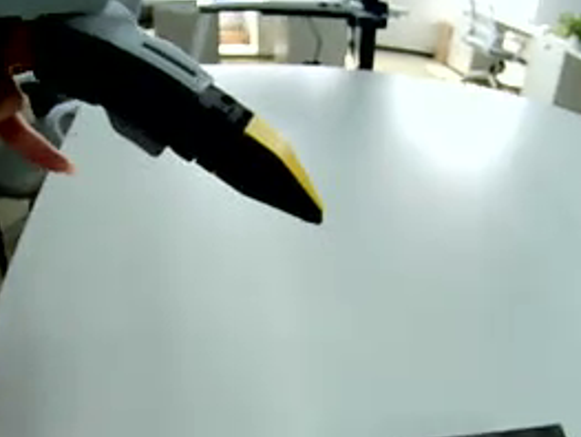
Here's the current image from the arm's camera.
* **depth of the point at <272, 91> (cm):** 60.2
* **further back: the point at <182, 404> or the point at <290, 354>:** point at <290, 354>
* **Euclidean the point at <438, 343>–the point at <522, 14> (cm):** 479.9
